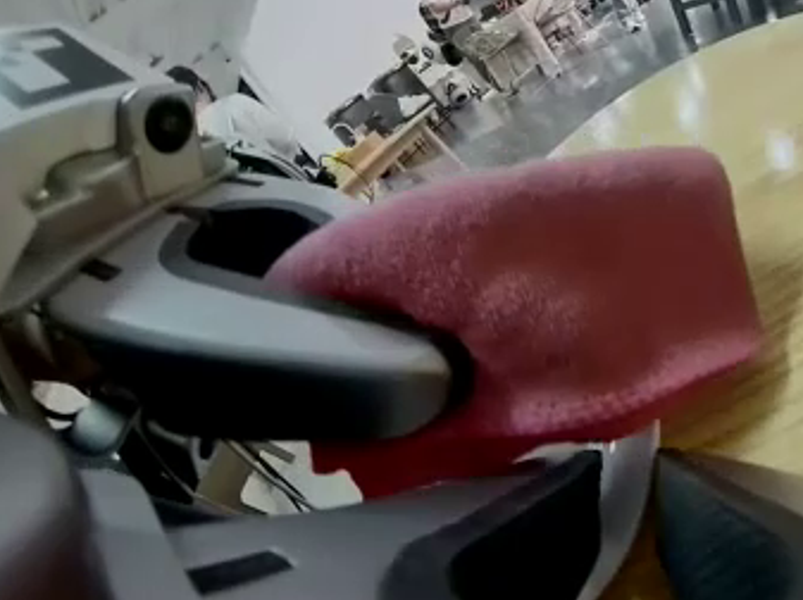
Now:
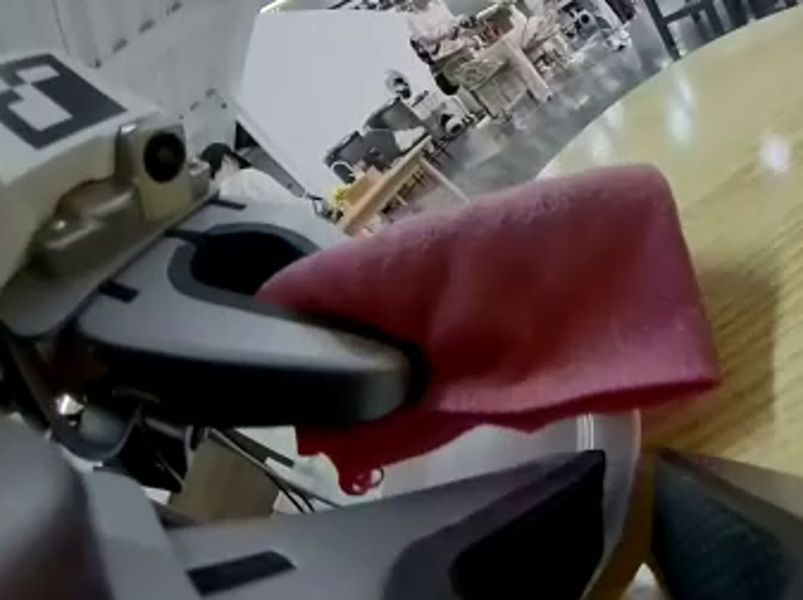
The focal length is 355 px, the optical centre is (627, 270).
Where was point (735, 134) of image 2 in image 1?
[765, 133]
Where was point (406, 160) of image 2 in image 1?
[408, 127]
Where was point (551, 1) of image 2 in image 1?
out of view
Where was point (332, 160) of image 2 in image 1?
[333, 122]
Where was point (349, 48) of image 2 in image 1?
[358, 10]
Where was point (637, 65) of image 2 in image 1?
[651, 49]
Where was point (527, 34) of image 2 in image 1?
[542, 8]
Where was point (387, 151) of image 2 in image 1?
[390, 116]
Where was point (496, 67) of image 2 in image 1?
[507, 39]
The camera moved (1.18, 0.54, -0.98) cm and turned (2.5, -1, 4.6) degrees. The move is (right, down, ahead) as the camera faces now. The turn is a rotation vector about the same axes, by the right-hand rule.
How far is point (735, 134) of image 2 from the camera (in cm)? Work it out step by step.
In image 1: (765, 133)
Lens distortion: too large to triangulate
Estimated depth: about 20.3 cm
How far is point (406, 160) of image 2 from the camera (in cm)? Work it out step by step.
In image 1: (408, 127)
Lens distortion: too large to triangulate
Estimated depth: about 172.2 cm
